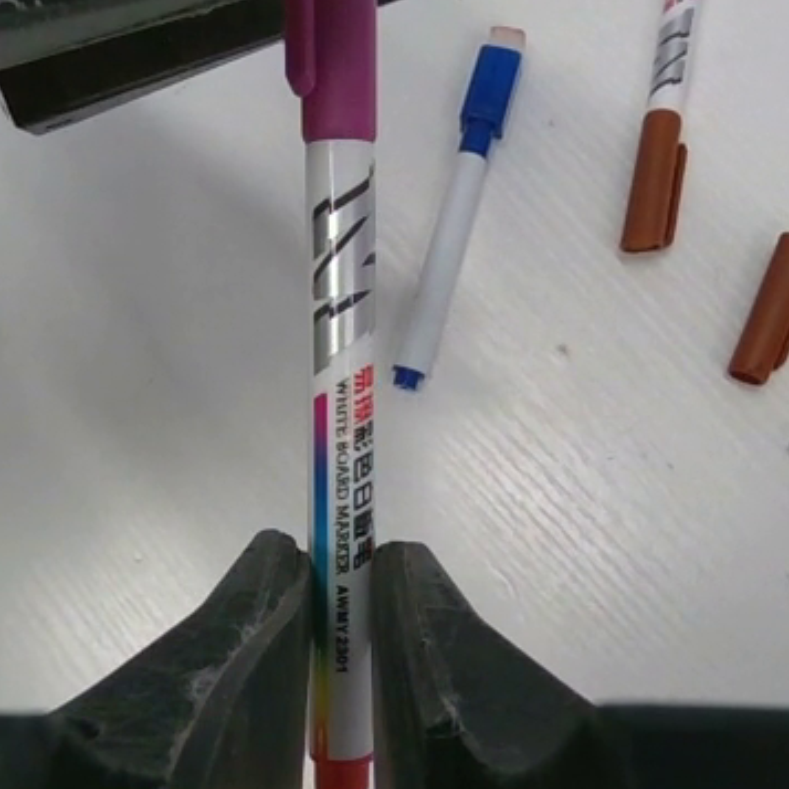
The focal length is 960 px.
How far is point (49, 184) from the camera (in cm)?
29.9
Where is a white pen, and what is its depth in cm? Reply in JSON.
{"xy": [339, 409], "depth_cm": 13.9}
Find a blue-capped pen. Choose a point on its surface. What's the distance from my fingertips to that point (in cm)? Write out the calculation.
Where the fingertips would meet: pixel (341, 564), depth ≈ 14.9 cm
Blue-capped pen: pixel (456, 230), depth ≈ 27.4 cm
Ahead = object depth - fingertip depth = 27.4 - 14.9 = 12.5 cm
Right of the fingertips ≈ 3.1 cm
Down from the fingertips ≈ -8.0 cm
Distance = sqrt(ahead^2 + right^2 + down^2) = sqrt(12.5^2 + 3.1^2 + (-8.0)^2) = 15.2 cm
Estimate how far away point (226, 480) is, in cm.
27.7
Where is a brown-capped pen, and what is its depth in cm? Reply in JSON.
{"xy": [657, 120], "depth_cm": 26.8}
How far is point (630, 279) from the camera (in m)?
0.272
